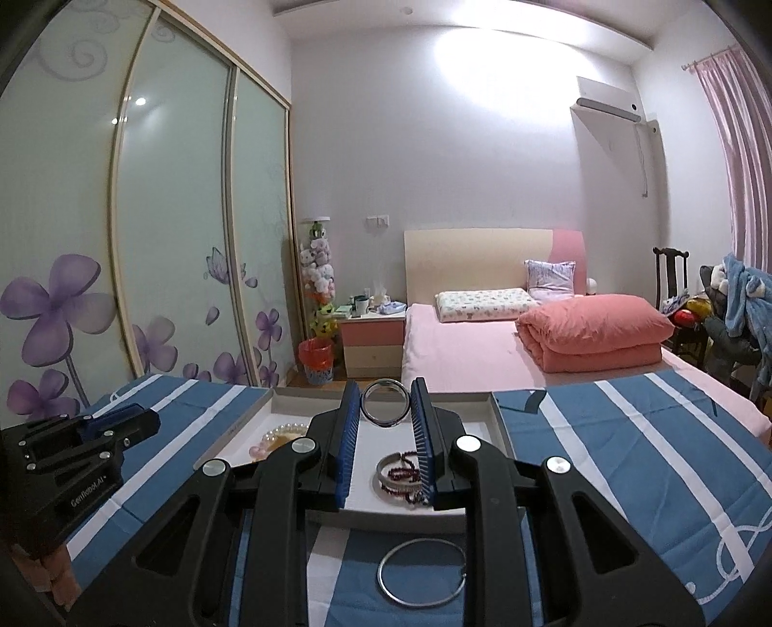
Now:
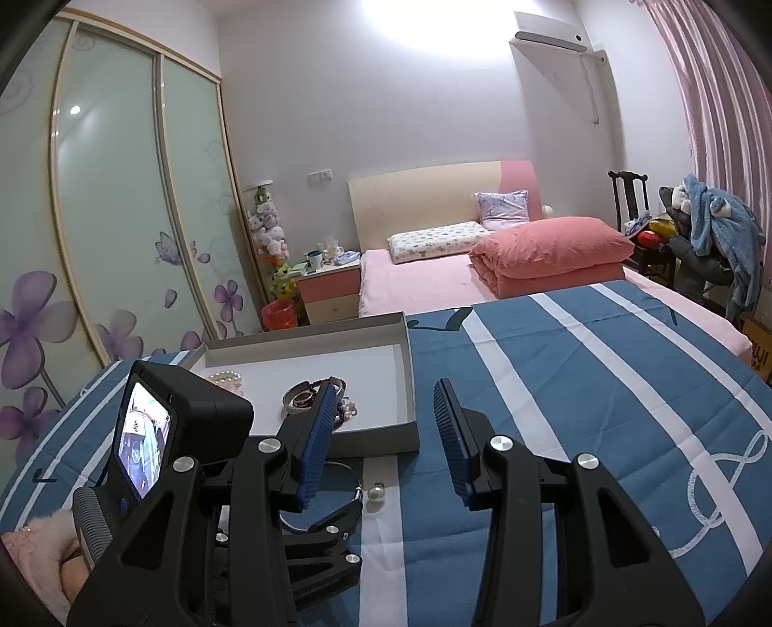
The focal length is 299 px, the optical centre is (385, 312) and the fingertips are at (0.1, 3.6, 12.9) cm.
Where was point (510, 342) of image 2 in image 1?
[584, 429]
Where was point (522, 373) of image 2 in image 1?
[596, 459]
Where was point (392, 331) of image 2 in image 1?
[478, 408]
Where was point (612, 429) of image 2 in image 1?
[666, 509]
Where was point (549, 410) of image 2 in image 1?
[619, 493]
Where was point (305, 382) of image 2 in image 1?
[395, 453]
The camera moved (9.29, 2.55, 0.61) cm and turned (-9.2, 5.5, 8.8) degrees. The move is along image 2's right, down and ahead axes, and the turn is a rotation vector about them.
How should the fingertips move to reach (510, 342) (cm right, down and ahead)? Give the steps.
Same point in image 1: (584, 429)
Lens distortion: too large to triangulate
Estimated depth ~ 34.1 cm
Right of the camera ~ 15.3 cm
Down from the camera ~ 3.6 cm
Offset = (right, down, depth) - fingertips = (15.3, 3.6, 34.1) - (0.1, 3.6, 12.9) = (15.2, 0.0, 21.2) cm
If I closed now, would that point be between the fingertips? no
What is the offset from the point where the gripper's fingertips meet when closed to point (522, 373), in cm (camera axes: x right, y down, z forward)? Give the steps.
Same point in image 1: (596, 459)
Lens distortion: too large to triangulate
Estimated depth ~ 28.3 cm
Right of the camera ~ 14.2 cm
Down from the camera ~ 6.3 cm
Offset = (right, down, depth) - fingertips = (14.2, 6.3, 28.3) - (0.1, 3.6, 12.9) = (14.1, 2.7, 15.4) cm
If I closed now, would that point be between the fingertips? no
